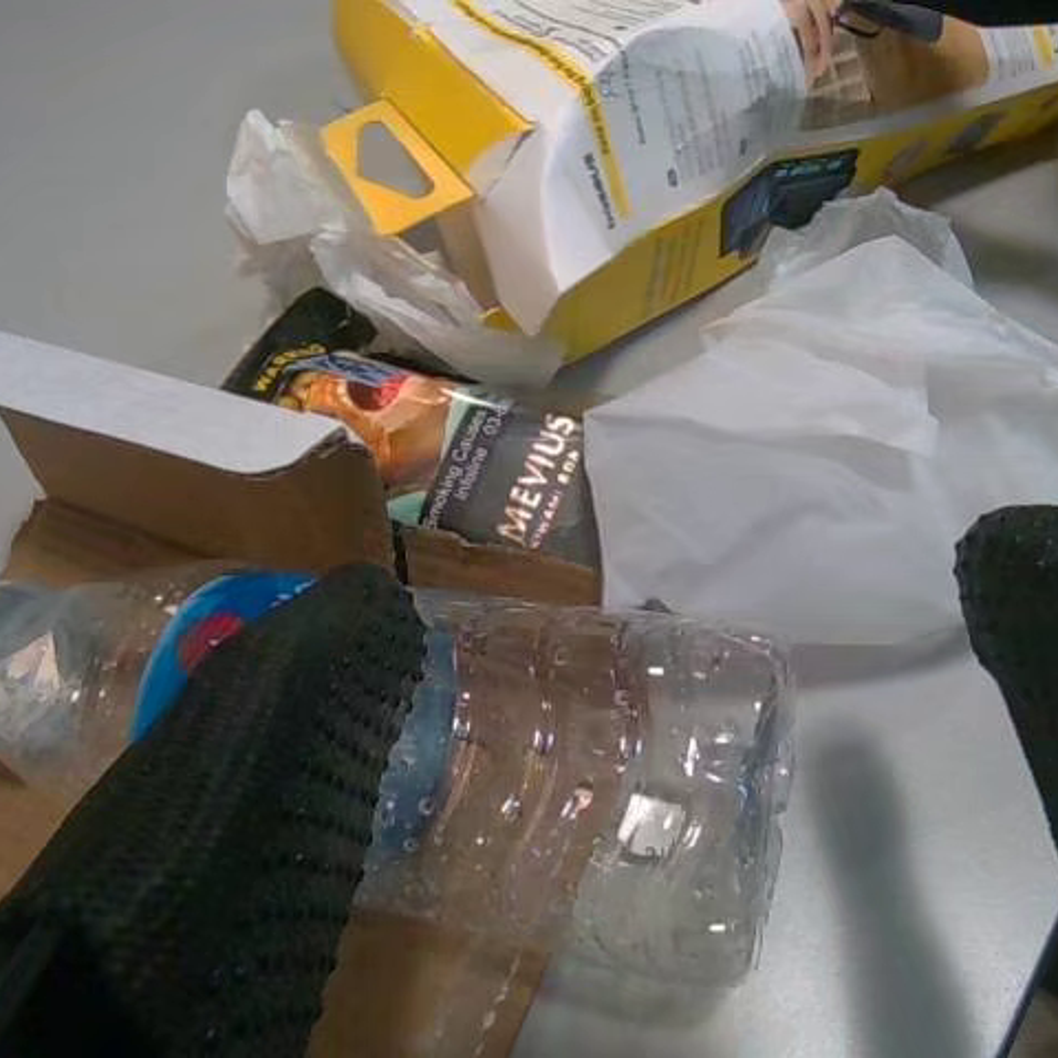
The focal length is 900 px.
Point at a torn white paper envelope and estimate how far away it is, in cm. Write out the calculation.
Location: (814, 534)
Opposite edges: (629, 605), (1045, 339)
Apparent size = sqrt((1045 - 629)^2 + (605 - 339)^2) = 494 px
Real size: about 8.3 cm
Depth = focal length * real size / apparent size = 900 * 8.3 / 494 = 15.1 cm
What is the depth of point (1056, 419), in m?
0.146
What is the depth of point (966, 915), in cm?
14.5
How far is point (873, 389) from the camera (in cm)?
15.4
